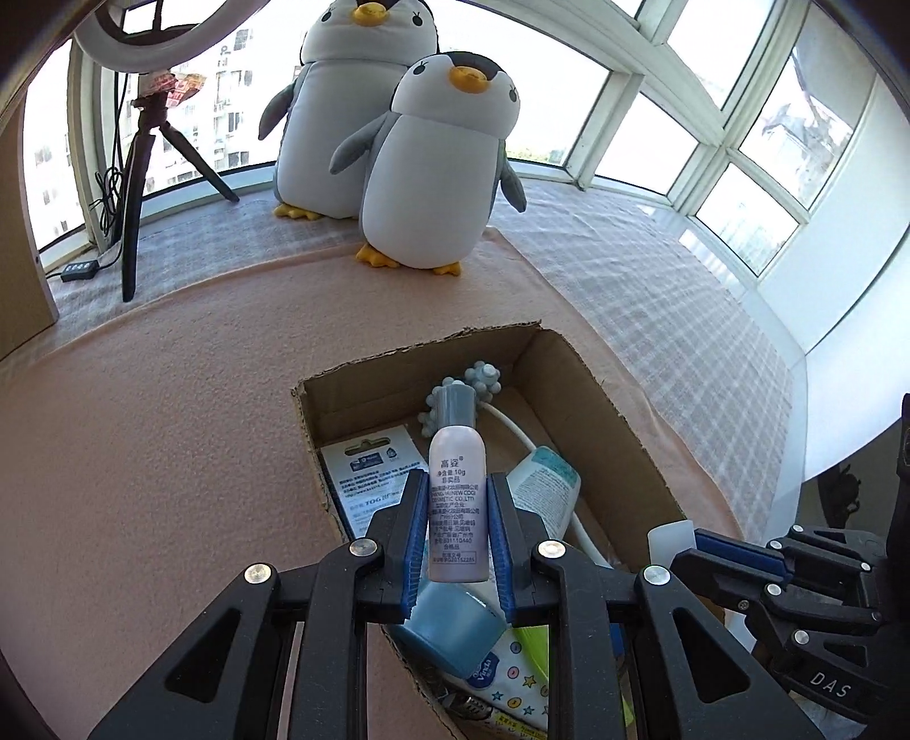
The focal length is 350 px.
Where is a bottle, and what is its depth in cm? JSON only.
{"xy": [459, 546], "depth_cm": 10.3}
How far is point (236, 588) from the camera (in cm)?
5.8
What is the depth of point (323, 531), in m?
0.18
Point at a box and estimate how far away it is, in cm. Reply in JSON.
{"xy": [551, 394], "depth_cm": 24.3}
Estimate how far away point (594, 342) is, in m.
0.34
